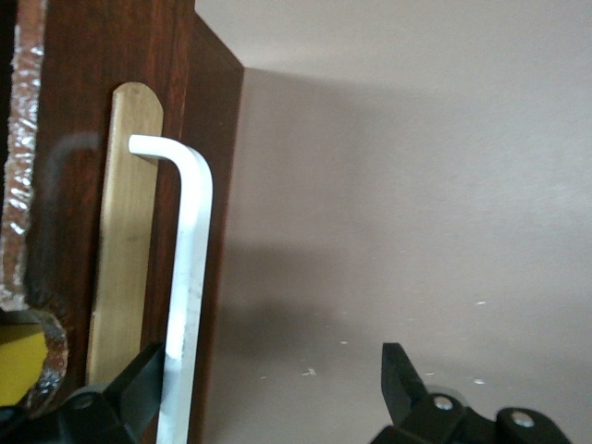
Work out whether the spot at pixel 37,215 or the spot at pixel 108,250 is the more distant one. the spot at pixel 108,250
